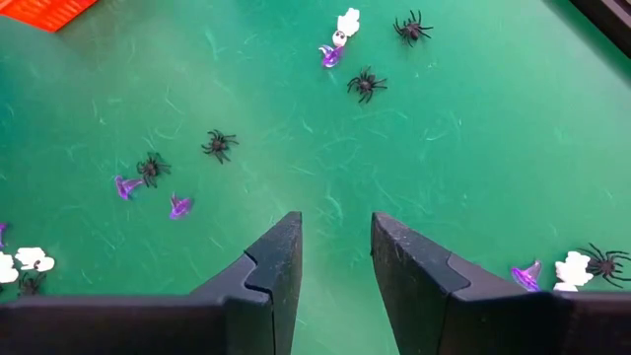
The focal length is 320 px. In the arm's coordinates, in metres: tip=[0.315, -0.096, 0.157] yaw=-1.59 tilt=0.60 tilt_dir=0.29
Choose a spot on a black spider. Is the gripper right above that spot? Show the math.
Black spider: at (410, 33)
Where the gripper would land: (365, 237)
Gap right in the image ~ 0.046 m
Gap up in the image ~ 0.178 m
Image right, in the arm's axes = (cos(yaw), sin(yaw)) = (cos(-1.59), sin(-1.59)) = (-0.019, -1.000)
Image up, in the arm's axes = (-sin(yaw), cos(yaw)) = (1.000, -0.019)
Move = gap right * image right + gap up * image up = 0.046 * (-0.019, -1.000) + 0.178 * (1.000, -0.019) = (0.177, -0.049) m
New position = tip + move = (0.315, -0.096) + (0.177, -0.049) = (0.492, -0.145) m
Distance to move = sqrt(0.177**2 + (-0.049)**2) = 0.184 m
Lined up (within 0.02 m)? 0.184 >= 0.02, so no
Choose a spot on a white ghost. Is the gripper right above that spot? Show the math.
White ghost: at (349, 20)
Where the gripper would land: (365, 237)
Gap right in the image ~ -0.008 m
Gap up in the image ~ 0.192 m
Image right, in the arm's axes = (cos(yaw), sin(yaw)) = (cos(-1.59), sin(-1.59)) = (-0.019, -1.000)
Image up, in the arm's axes = (-sin(yaw), cos(yaw)) = (1.000, -0.019)
Move = gap right * image right + gap up * image up = -0.008 * (-0.019, -1.000) + 0.192 * (1.000, -0.019) = (0.192, 0.004) m
New position = tip + move = (0.315, -0.096) + (0.192, 0.004) = (0.507, -0.092) m
Distance to move = sqrt(0.192**2 + 0.004**2) = 0.192 m
Lined up (within 0.02 m)? 0.192 >= 0.02, so no
